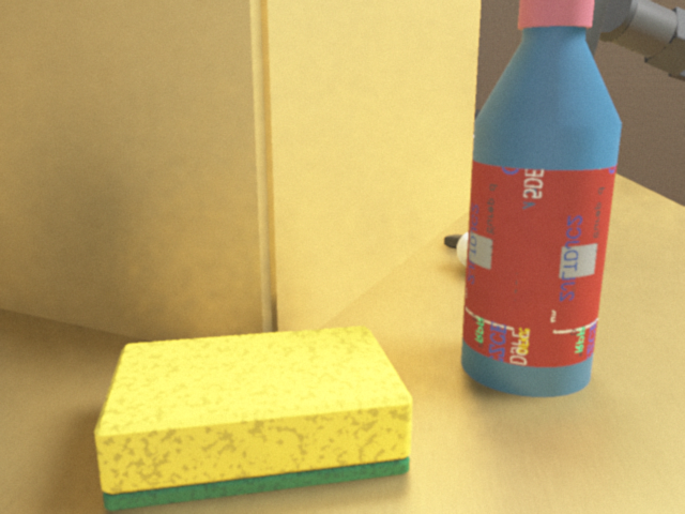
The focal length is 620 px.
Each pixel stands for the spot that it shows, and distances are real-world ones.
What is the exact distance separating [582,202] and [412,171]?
233mm

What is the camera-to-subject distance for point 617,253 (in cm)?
51.0

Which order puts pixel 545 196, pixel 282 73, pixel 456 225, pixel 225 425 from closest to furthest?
pixel 225 425, pixel 545 196, pixel 282 73, pixel 456 225

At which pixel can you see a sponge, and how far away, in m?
(249, 417), 0.208 m

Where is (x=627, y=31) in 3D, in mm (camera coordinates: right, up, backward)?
(407, 321, -885)

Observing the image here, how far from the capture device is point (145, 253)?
0.33 m

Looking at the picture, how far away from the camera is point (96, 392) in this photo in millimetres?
286

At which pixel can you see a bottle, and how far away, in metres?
(539,210), 0.258 metres

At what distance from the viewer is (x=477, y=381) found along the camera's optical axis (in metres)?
0.29

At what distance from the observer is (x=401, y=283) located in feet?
1.43

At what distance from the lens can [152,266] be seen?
32.7 cm

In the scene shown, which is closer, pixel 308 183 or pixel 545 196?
pixel 545 196

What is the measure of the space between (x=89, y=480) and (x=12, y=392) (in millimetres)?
89

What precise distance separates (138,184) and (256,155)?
0.07m

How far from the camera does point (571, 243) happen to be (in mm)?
261

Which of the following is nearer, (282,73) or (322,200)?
(282,73)

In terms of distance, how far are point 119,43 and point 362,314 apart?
0.655 feet

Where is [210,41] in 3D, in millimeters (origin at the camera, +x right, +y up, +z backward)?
(-59, 97, -278)

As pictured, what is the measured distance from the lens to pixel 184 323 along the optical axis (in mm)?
328
